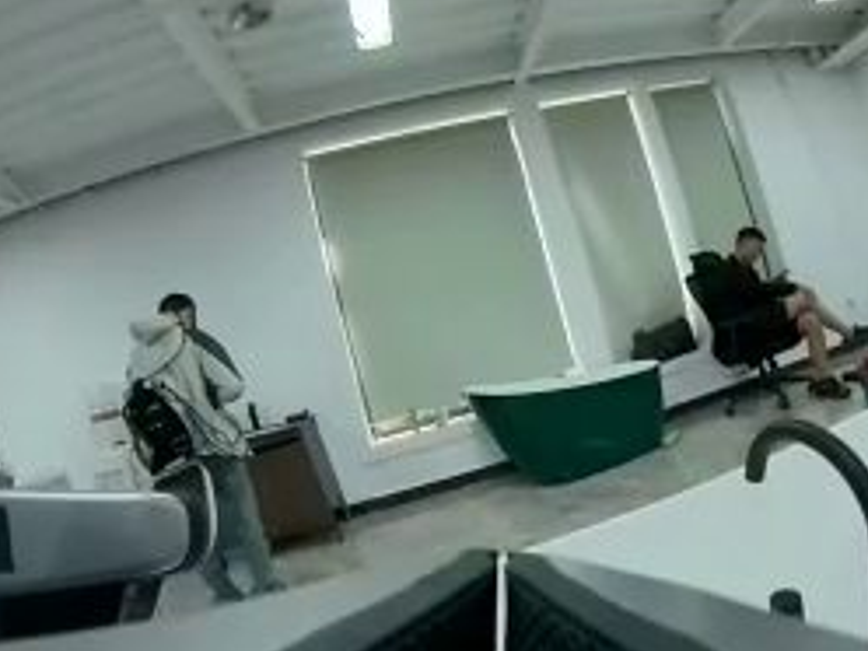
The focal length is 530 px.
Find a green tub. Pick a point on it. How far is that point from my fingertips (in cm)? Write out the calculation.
Where the fingertips would meet: at (469, 541), depth ~ 10.7 cm
Green tub: at (575, 414), depth ~ 300.9 cm
Ahead = object depth - fingertip depth = 300.9 - 10.7 = 290.2 cm
Right of the fingertips ~ 43.4 cm
Down from the fingertips ~ 65.3 cm
Distance = sqrt(ahead**2 + right**2 + down**2) = sqrt(290.2**2 + 43.4**2 + 65.3**2) = 300.6 cm
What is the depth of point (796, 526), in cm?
108.0
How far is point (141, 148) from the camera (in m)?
3.100
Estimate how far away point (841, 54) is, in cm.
389.5
